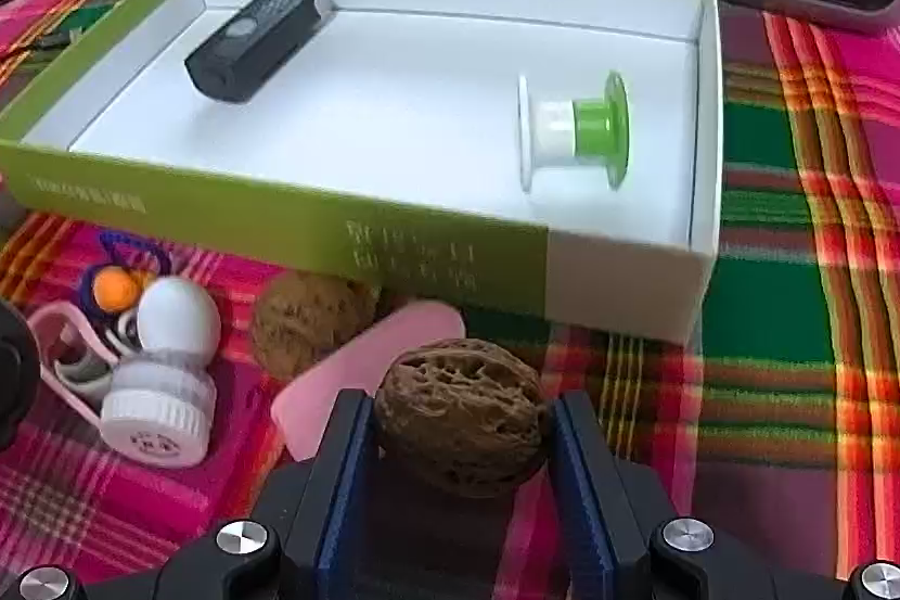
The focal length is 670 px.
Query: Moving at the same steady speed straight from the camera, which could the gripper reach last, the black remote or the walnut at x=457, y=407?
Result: the black remote
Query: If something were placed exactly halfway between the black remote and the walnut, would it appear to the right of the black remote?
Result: yes
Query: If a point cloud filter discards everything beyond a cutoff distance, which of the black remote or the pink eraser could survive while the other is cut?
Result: the pink eraser
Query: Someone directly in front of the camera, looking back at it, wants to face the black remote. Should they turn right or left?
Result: right
